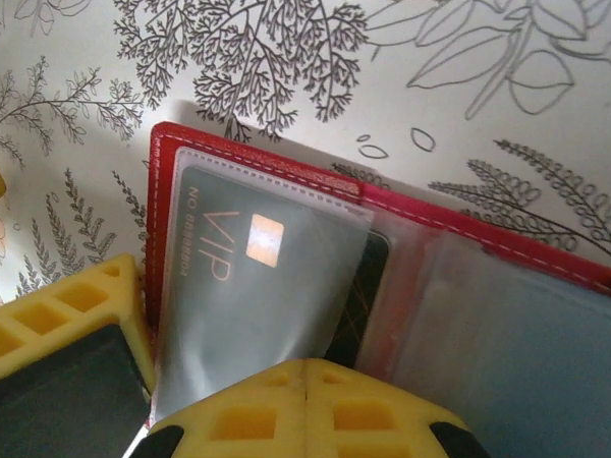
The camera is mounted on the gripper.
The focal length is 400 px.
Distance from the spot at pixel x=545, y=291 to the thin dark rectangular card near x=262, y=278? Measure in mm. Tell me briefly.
Roughly 58 mm in a straight line.

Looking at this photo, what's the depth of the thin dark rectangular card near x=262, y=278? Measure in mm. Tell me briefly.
About 96 mm from the camera.

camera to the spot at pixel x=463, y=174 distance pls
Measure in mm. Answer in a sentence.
That's 73 mm.

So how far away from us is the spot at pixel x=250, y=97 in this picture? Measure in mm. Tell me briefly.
Depth: 95 mm.

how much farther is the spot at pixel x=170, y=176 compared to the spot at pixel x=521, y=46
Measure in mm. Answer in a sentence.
The spot at pixel x=170, y=176 is farther by 41 mm.

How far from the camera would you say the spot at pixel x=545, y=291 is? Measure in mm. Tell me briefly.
Approximately 66 mm.

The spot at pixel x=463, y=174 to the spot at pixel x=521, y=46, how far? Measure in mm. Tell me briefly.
Around 23 mm.

